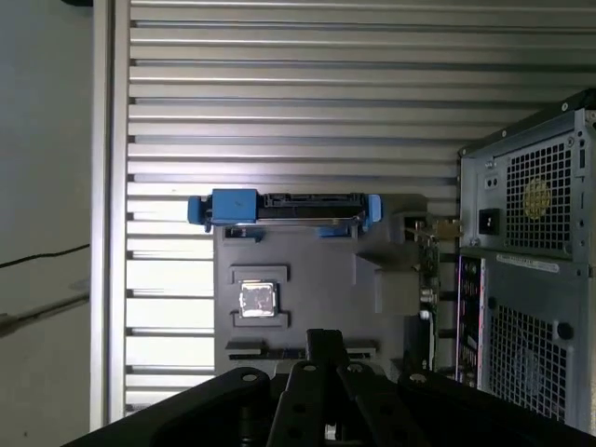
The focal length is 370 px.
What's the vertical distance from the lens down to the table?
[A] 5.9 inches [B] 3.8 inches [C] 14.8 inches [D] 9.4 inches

C

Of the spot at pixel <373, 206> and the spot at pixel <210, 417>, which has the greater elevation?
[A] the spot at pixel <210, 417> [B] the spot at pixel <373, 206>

A

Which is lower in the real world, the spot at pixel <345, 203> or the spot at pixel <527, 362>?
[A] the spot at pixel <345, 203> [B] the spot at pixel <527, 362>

B

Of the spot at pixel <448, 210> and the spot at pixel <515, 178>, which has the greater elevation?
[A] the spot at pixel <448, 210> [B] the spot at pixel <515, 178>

B

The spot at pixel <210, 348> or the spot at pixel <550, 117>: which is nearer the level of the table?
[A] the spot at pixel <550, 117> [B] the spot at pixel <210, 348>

B

